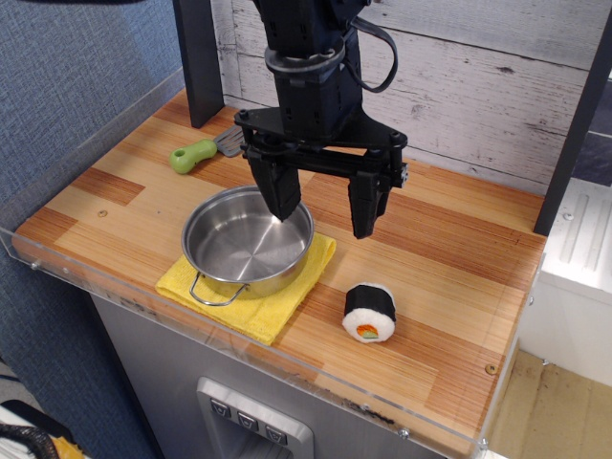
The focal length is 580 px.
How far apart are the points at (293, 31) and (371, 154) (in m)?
0.076
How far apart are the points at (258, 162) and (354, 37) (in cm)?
8.6
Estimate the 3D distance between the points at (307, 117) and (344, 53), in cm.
3.7
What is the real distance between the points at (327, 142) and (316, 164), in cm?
2.5
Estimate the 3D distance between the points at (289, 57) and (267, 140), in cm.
6.4
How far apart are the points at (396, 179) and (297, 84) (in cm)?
7.1
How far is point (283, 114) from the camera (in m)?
0.304
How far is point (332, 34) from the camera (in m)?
0.278
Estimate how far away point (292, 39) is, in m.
0.271
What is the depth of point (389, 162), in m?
0.304
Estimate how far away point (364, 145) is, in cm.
29.7
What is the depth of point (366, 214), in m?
0.320
